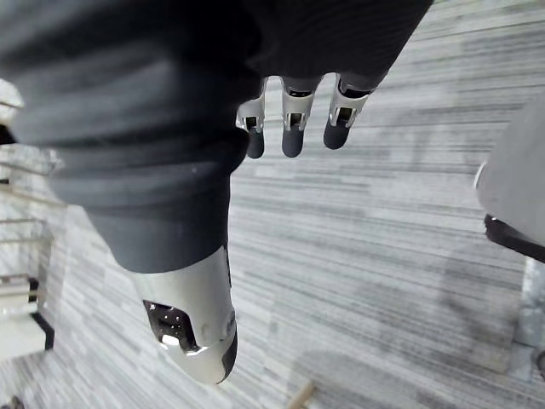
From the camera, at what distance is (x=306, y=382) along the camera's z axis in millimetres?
660

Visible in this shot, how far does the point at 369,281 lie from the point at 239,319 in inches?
16.49

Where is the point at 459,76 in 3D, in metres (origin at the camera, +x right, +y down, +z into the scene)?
(0.389, -0.277, 0.512)

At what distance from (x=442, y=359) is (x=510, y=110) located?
48.8cm

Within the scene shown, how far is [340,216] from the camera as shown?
0.635 meters

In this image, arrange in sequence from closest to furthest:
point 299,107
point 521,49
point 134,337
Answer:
point 299,107, point 521,49, point 134,337

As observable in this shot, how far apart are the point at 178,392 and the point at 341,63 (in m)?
1.183

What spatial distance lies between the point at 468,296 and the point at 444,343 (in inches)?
4.14

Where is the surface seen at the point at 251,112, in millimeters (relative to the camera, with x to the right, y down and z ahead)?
(-8, -54, 138)

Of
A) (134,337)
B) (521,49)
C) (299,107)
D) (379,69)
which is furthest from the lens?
(134,337)

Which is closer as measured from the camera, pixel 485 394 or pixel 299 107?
pixel 299 107

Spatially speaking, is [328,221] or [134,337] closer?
[328,221]

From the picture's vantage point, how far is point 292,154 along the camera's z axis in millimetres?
191

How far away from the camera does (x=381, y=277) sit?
573mm

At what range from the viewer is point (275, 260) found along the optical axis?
0.737 meters

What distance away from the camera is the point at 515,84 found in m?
0.463

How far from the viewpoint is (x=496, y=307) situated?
46.0cm

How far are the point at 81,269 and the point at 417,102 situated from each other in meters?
1.795

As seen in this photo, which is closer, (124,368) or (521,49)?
(521,49)

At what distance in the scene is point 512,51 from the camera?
18.36 inches

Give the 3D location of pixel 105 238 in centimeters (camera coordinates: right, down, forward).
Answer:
(-3.5, 0.5, 5.6)

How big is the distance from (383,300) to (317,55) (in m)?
0.604

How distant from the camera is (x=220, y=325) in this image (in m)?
0.069
